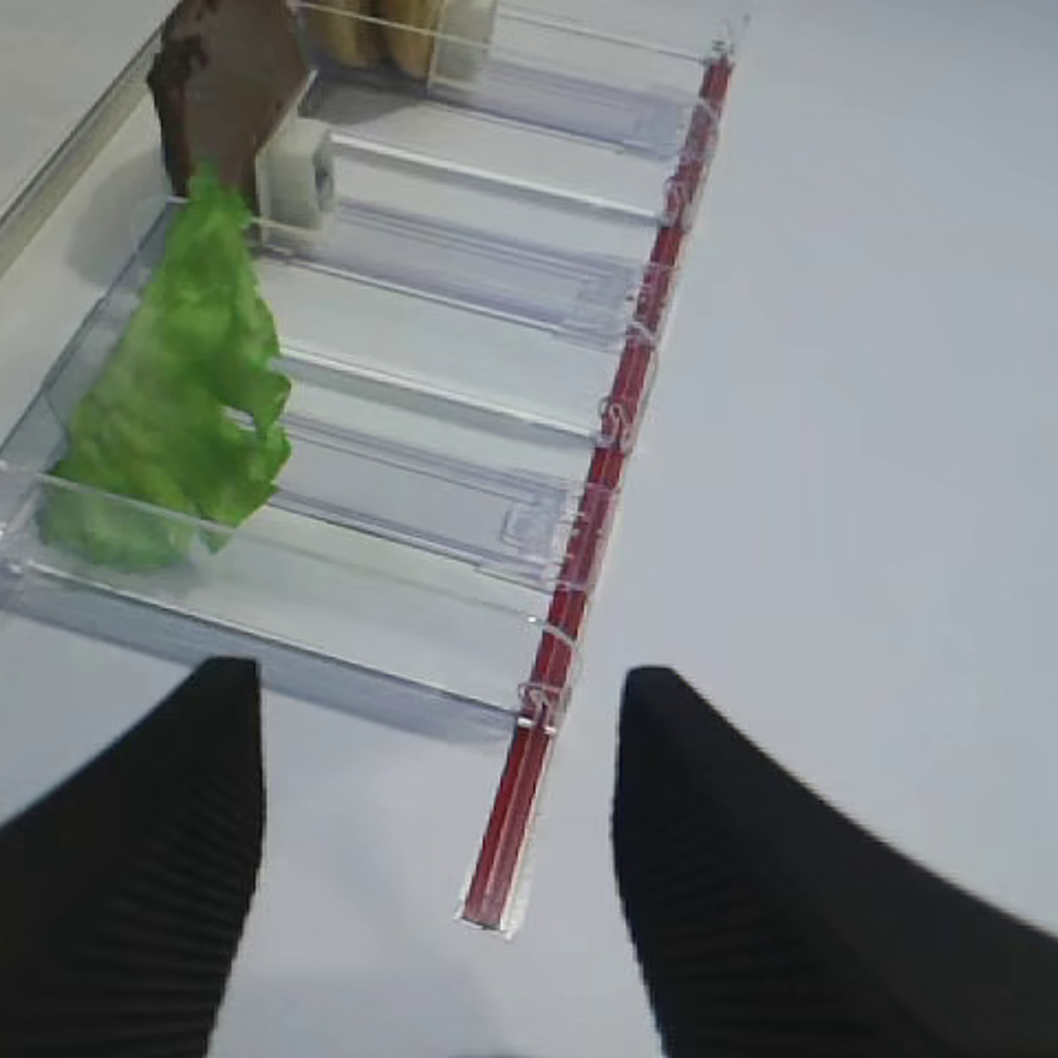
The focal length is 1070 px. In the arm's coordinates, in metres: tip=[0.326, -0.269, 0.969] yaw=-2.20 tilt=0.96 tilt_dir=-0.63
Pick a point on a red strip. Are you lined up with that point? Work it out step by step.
Red strip: at (508, 827)
Spot straight below the gripper: (447, 983)
Gap right in the image ≈ 0.017 m
Gap up in the image ≈ 0.038 m
Image right, in the arm's axes = (cos(yaw), sin(yaw)) = (cos(-2.20), sin(-2.20)) = (-0.589, -0.808)
Image up, in the arm's axes = (-sin(yaw), cos(yaw)) = (0.808, -0.589)
Move = gap right × image right + gap up × image up = 0.017 × (-0.589, -0.808) + 0.038 × (0.808, -0.589) = (0.021, -0.036) m
New position = tip + move = (0.326, -0.269) + (0.021, -0.036) = (0.347, -0.305) m
Length of the move = √(0.021² + (-0.036)²) = 0.042 m
Lined up (within 0.02 m)? 0.042 ≥ 0.02, so no
